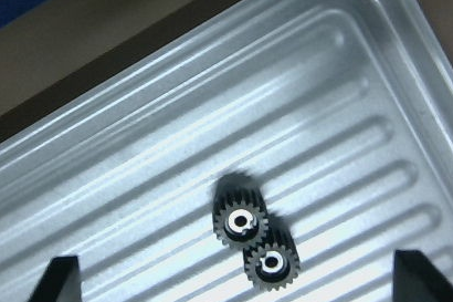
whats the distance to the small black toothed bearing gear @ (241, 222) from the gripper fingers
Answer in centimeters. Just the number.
4.1
